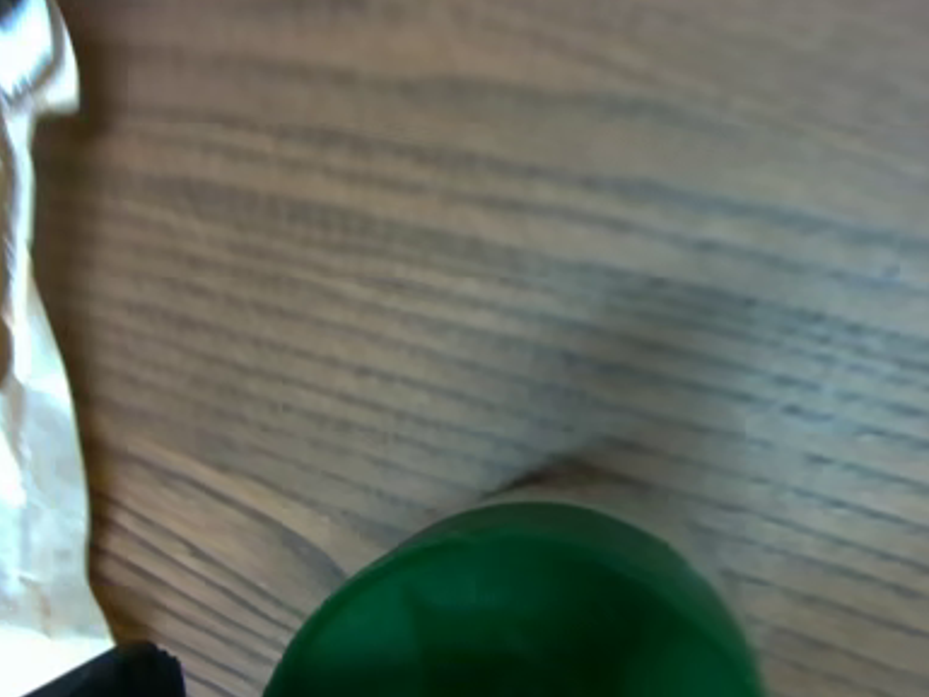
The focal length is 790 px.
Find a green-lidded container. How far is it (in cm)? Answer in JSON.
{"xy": [512, 693], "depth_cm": 9.0}
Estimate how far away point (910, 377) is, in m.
0.171
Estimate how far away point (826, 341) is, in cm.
17.3
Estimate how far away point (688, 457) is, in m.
0.174
